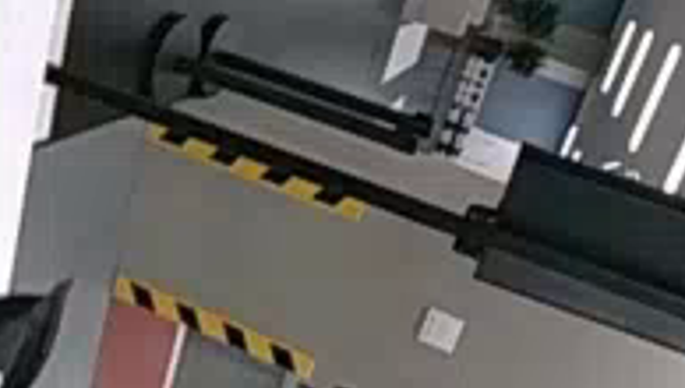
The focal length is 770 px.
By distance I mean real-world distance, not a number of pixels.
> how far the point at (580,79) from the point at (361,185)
9.50 metres
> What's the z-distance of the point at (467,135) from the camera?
11.00 metres
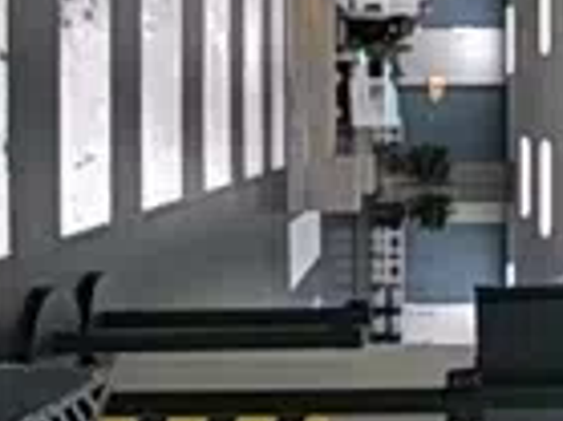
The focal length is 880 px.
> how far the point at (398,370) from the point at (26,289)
1.08 metres
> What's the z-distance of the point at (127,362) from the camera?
2.79 metres
